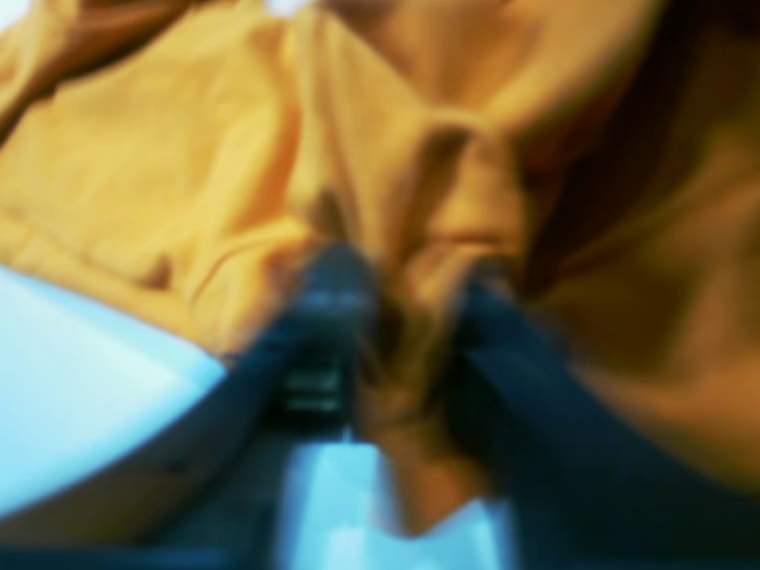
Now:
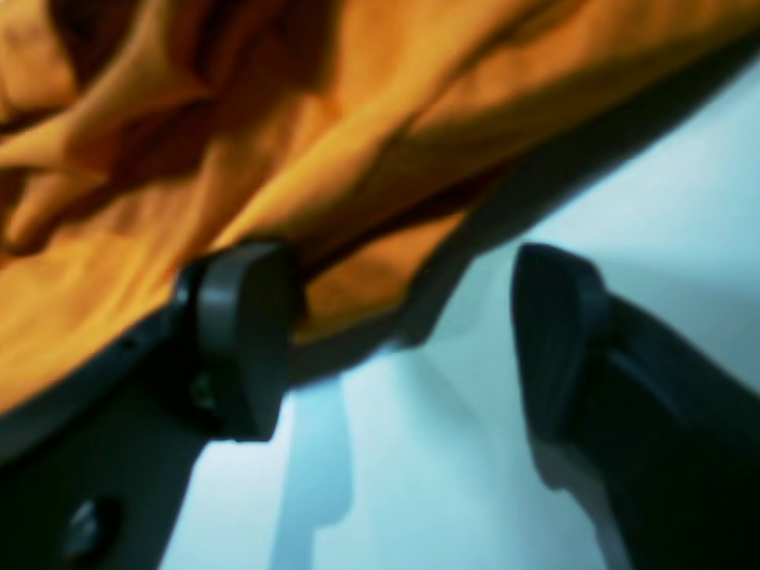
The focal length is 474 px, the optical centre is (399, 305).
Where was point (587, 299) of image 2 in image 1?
moved
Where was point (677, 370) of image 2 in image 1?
on the gripper
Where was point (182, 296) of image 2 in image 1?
moved
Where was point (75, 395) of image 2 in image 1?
on the gripper
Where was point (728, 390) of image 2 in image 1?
on the gripper
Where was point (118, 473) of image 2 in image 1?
on the gripper
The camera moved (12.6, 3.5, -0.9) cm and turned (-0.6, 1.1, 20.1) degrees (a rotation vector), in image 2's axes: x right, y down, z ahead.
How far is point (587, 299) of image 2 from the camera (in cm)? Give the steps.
Same point in image 1: it moved, so can't triangulate
Depth ≈ 7.5 cm
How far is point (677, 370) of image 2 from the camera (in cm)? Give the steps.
Same point in image 1: it moves with the camera, so can't triangulate
Depth ≈ 6.6 cm
